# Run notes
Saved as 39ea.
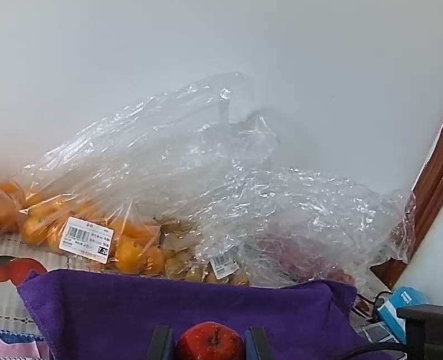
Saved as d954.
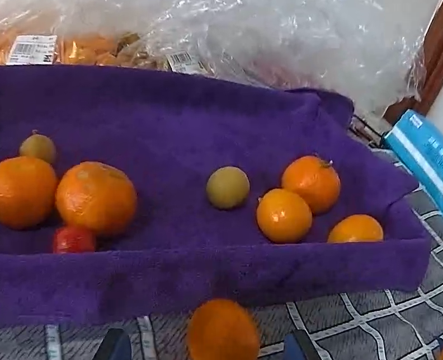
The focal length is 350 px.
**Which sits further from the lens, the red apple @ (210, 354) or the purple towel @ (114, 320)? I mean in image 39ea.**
purple towel

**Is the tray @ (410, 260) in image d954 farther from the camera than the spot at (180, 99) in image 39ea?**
No

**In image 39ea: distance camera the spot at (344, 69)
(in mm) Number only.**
501

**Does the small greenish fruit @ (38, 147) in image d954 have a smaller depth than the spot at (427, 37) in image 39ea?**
Yes

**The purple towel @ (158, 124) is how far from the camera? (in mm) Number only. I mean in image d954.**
282

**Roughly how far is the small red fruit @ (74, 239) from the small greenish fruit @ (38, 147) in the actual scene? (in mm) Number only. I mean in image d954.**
77

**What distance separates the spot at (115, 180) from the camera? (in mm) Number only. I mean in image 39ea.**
359

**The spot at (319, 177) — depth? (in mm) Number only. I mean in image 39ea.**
375

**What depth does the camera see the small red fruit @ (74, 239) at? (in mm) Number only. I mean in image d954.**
142

